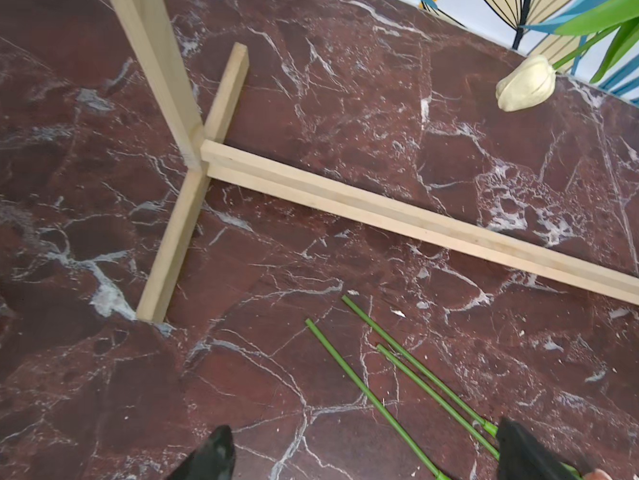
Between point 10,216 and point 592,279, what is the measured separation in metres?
0.547

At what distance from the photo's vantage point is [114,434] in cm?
25.8

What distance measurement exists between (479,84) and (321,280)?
13.52 inches

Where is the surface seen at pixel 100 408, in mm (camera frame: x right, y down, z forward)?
(-161, 119, 263)

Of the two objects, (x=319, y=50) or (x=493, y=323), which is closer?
(x=493, y=323)

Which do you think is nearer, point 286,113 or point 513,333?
point 513,333

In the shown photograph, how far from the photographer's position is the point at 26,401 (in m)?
0.261

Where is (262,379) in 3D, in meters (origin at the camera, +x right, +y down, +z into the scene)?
(-0.046, 0.112, 0.279)

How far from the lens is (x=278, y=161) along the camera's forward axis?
1.146ft

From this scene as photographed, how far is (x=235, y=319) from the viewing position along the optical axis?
29.3 cm

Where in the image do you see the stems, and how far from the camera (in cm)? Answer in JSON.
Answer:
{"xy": [372, 397], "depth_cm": 27.9}

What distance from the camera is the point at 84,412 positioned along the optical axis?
10.29 inches

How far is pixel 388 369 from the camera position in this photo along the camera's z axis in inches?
11.49

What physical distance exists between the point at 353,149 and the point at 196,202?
0.170 meters

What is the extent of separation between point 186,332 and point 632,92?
0.739 metres

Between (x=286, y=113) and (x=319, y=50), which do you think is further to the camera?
(x=319, y=50)

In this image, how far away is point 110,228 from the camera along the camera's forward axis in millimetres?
308

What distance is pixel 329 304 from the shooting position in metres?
0.306
